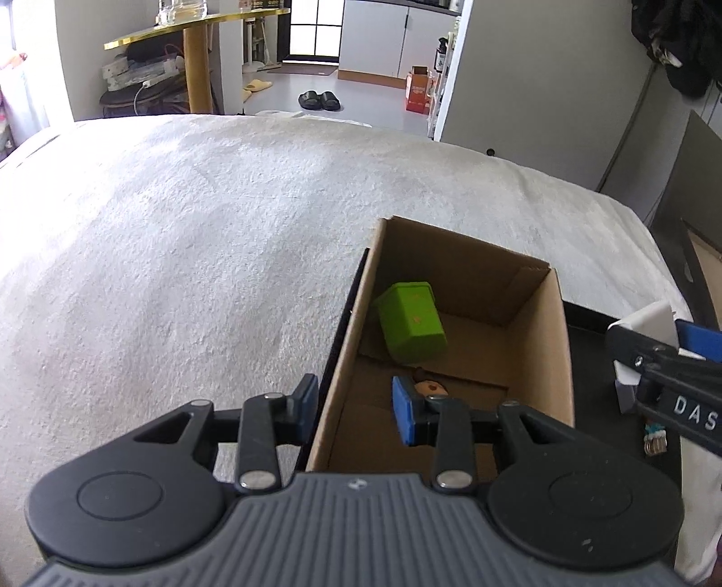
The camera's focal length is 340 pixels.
Which lies at a shorter distance from the camera: the point at <253, 424> or the point at <217, 204>? The point at <253, 424>
Assess if the point at <145, 434> is at a larger distance from the camera than the point at <156, 385>. Return a boolean. False
checking depth order, the point at <247, 235> or the point at <224, 327> nearer the camera? The point at <224, 327>
Give me the range from the camera to the point at <339, 296>. (Unit: centimetres) Round it. 34 cm
